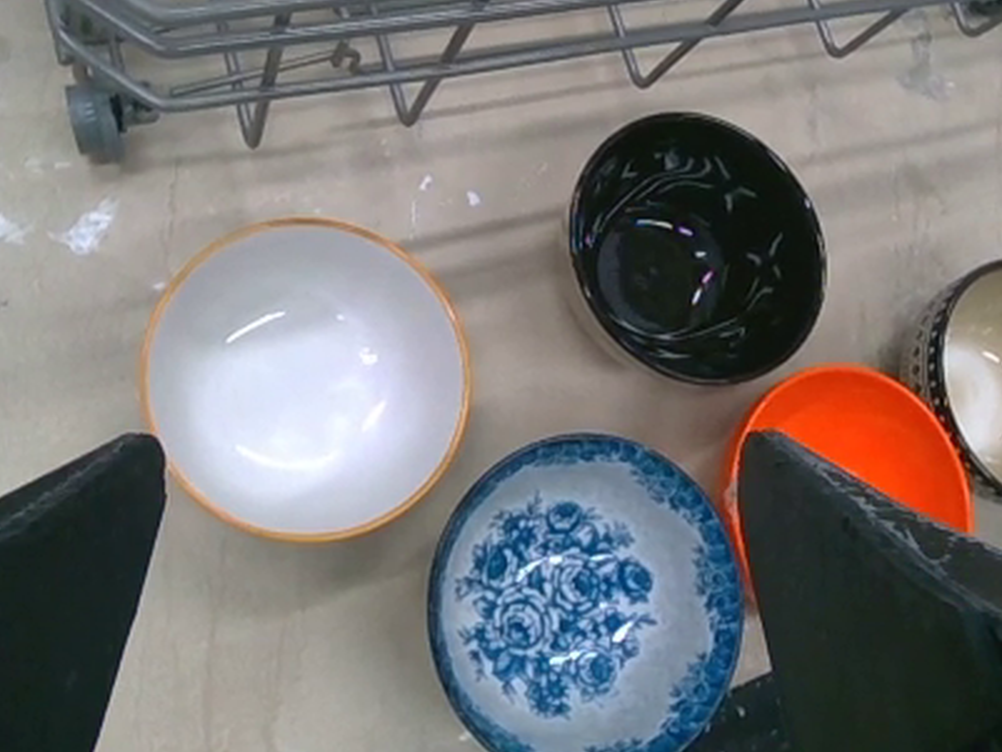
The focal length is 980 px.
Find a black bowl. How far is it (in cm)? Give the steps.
Pixel: (698, 258)
Edges: (697, 116), (697, 380)
Size in pixels = 380 - 116 = 264 px
Real size ≈ 10.9 cm
Distance = focal length * real size / size in pixels = 980 * 10.9 / 264 = 40.5 cm
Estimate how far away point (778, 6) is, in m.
0.503
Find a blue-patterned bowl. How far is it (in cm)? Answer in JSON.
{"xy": [585, 608], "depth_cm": 38.7}
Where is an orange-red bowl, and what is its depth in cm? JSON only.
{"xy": [848, 413], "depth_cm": 41.1}
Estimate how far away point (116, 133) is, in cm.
35.6
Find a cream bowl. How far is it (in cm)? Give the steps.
Pixel: (303, 363)
Edges: (141, 379), (468, 379)
Size in pixels = 468 - 141 = 327 px
Real size ≈ 11.2 cm
Distance = focal length * real size / size in pixels = 980 * 11.2 / 327 = 33.6 cm
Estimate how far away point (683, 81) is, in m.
0.476
